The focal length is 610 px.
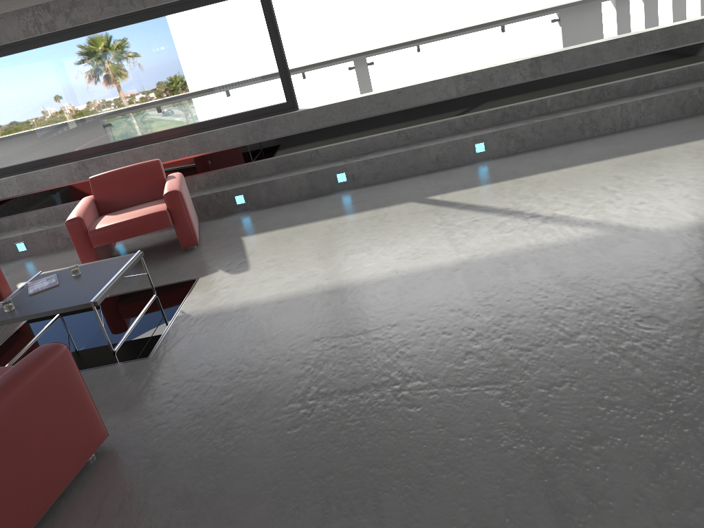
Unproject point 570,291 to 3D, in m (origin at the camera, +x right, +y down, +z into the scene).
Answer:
(1.37, 0.18, 3.83)

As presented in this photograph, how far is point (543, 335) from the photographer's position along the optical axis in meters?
3.45

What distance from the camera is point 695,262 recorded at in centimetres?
382

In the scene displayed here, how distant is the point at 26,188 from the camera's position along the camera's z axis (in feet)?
25.5

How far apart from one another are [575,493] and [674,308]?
1527 millimetres

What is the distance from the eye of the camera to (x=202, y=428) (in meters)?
3.35

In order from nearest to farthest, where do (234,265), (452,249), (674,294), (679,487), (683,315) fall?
(679,487) < (683,315) < (674,294) < (452,249) < (234,265)

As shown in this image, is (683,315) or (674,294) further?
(674,294)

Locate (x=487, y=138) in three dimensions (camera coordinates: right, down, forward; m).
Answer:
(1.56, -1.45, 7.06)

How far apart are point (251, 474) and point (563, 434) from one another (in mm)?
1451

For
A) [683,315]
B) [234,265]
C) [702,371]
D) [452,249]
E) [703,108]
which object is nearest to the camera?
[702,371]

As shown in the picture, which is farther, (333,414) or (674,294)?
(674,294)

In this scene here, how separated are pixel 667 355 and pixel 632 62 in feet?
17.0

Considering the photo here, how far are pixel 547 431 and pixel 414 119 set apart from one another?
527 cm

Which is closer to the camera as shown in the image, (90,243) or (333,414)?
(333,414)

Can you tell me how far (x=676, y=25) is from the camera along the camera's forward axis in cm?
691

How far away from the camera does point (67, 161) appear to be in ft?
25.4

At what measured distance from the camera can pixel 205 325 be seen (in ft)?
15.1

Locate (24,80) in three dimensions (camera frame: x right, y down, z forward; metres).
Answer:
(-4.00, -2.25, 7.45)

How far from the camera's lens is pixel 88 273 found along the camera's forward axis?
503 cm

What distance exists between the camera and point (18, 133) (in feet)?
25.3

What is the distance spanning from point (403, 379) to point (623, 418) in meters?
1.13

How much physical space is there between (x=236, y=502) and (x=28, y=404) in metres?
1.10
